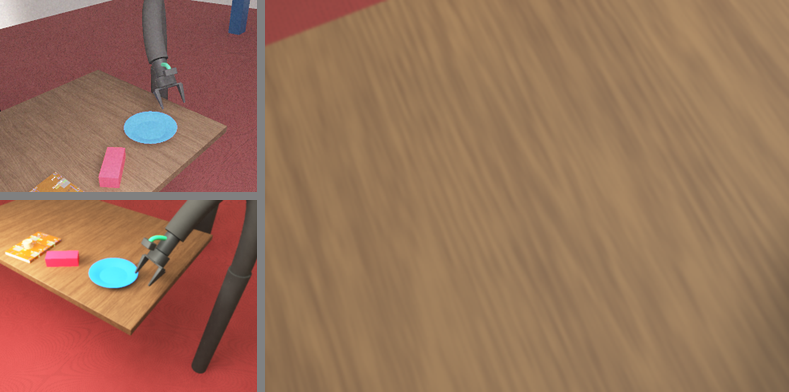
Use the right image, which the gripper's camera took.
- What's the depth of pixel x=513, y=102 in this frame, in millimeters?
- 219 millimeters
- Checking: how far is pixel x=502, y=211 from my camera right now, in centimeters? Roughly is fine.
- 20 centimeters
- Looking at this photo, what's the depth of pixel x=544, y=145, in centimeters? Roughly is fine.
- 21 centimeters
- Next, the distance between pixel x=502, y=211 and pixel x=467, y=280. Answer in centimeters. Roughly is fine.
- 2 centimeters
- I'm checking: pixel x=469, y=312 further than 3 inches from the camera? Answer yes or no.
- yes
